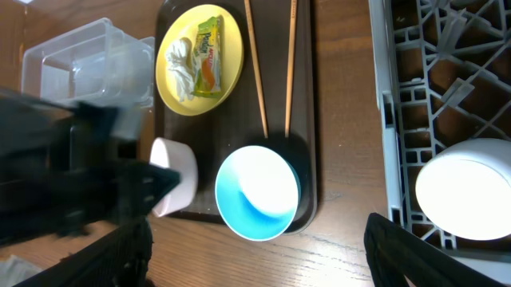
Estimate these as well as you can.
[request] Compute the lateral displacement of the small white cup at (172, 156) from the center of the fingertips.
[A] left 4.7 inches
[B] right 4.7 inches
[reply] A
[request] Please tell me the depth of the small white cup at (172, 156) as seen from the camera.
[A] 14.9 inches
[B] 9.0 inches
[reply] A
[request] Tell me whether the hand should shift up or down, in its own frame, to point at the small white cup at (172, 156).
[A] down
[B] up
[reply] A
